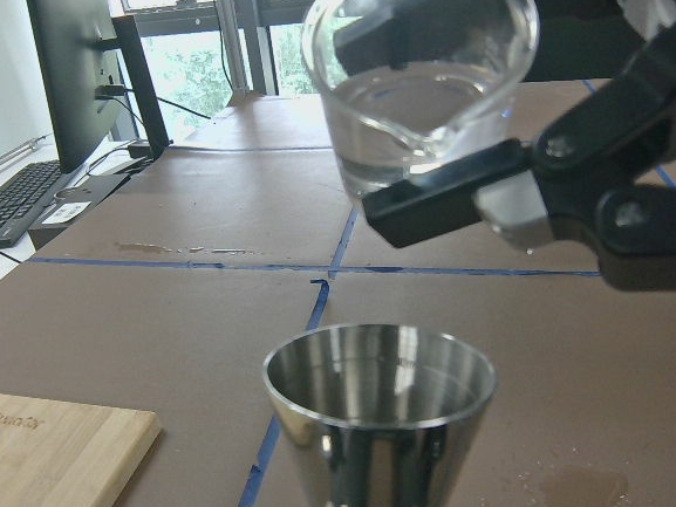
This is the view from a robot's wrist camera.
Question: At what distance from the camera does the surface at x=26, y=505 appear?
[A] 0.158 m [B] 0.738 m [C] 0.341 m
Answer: C

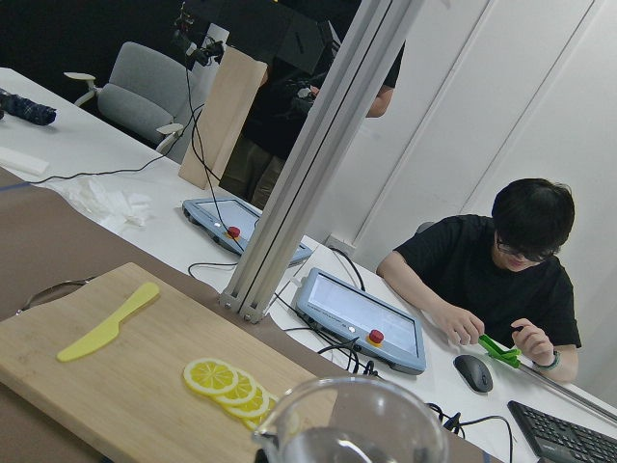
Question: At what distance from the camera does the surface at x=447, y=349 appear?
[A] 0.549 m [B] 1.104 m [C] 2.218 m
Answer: B

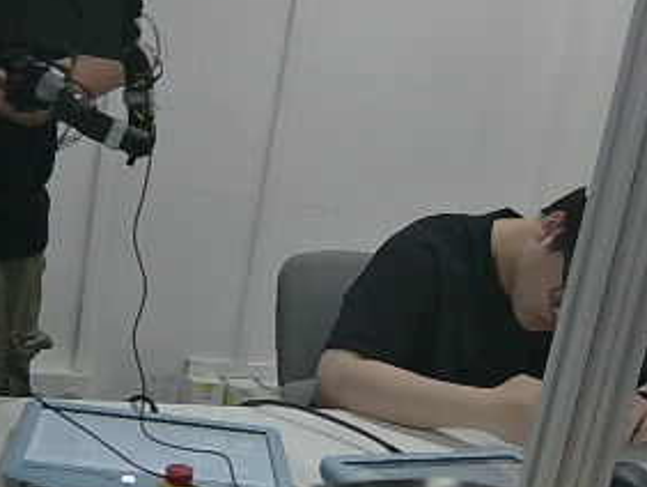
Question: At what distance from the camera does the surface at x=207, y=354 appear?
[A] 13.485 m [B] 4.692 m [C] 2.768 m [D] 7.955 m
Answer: C

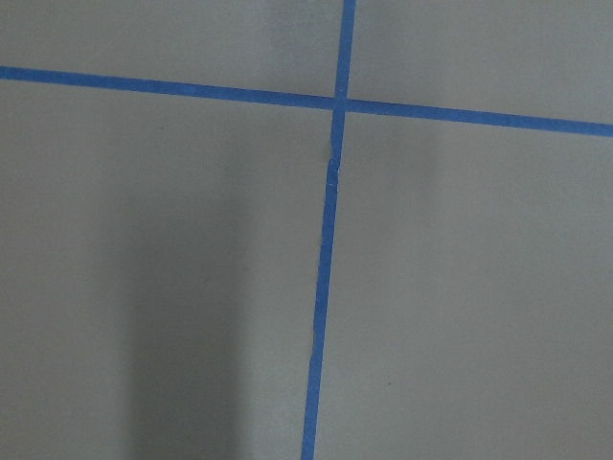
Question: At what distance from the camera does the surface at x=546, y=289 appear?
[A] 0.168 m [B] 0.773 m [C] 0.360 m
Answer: C

